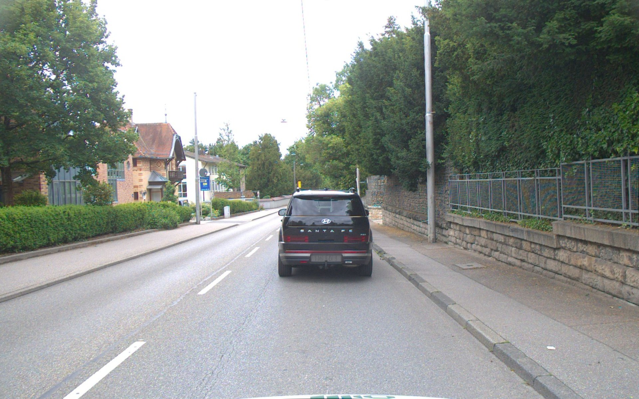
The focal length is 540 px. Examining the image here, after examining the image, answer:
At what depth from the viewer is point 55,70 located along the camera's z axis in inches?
800

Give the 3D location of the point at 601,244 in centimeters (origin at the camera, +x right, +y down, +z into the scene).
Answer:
(380, 63, 739)

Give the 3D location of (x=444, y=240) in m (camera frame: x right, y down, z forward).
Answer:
(3.64, 1.27, 16.31)

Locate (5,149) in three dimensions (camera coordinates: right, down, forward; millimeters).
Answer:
(-11825, -1661, 19923)

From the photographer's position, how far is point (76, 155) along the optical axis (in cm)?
2238

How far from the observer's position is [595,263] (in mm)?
7565

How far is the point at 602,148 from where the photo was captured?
7.28 meters

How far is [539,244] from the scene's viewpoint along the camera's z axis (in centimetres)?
938

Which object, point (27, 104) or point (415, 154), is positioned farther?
point (27, 104)

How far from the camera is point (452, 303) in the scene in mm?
7594

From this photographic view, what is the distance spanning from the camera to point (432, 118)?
54.1ft

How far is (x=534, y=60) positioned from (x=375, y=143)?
46.9 feet

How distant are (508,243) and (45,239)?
47.5 ft

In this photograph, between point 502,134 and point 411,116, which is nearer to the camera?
point 502,134

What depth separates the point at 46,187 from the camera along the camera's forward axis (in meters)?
28.4

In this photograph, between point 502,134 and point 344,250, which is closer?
point 344,250

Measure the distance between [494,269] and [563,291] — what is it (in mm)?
2591

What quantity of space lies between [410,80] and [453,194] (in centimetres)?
409

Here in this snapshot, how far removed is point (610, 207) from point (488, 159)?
5.39 meters

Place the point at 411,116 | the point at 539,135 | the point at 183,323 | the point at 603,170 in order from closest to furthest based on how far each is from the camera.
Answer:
1. the point at 183,323
2. the point at 603,170
3. the point at 539,135
4. the point at 411,116

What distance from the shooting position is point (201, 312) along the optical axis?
7.47 meters

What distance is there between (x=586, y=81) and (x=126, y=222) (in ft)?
73.0

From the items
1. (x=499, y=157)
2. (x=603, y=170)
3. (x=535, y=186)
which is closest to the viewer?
(x=603, y=170)
